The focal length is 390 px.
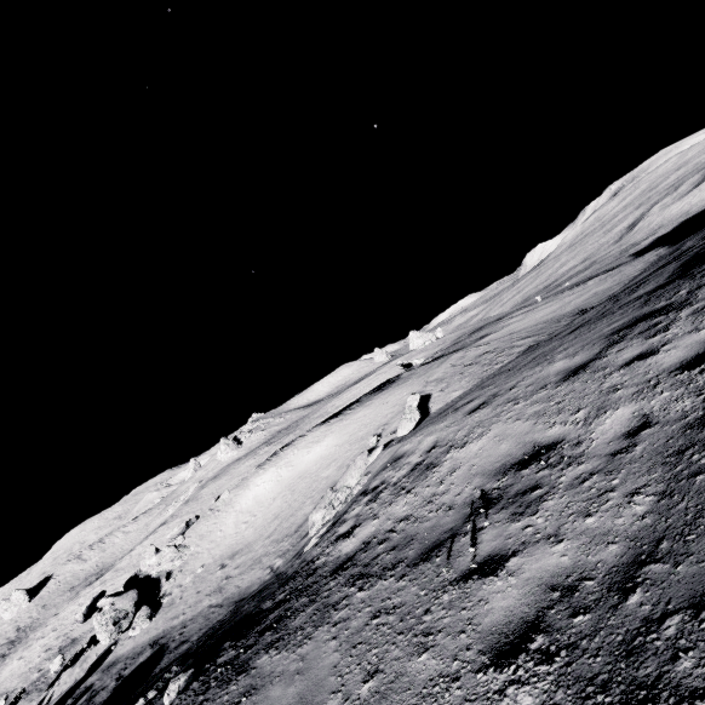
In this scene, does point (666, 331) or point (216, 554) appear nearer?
point (666, 331)

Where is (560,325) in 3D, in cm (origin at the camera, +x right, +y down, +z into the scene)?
(700, -90, 1308)

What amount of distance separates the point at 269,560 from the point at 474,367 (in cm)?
908

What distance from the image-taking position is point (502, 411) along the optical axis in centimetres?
730

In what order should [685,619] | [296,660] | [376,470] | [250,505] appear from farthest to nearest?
[250,505], [376,470], [296,660], [685,619]

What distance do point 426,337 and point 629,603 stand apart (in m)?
46.5

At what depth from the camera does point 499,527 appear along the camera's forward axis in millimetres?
4380

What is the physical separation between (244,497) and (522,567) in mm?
17171

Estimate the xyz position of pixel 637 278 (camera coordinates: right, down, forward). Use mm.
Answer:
(9993, -2588, 13579)

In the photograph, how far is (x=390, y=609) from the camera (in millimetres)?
4312

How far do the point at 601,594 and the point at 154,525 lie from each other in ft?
191

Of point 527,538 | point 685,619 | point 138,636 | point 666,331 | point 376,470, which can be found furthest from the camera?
point 138,636

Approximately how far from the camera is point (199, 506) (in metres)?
37.8

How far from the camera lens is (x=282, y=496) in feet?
53.0

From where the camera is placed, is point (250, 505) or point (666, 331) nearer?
point (666, 331)

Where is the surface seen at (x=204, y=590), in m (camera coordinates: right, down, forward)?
(-5.05, 8.12, 13.31)

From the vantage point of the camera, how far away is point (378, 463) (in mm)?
10171

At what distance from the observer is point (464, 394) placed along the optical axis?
11590 millimetres

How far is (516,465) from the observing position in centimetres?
540

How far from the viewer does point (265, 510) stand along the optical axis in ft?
53.9

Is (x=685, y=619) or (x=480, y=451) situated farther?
(x=480, y=451)

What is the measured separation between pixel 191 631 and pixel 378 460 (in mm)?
6873

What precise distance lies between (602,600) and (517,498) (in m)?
2.03
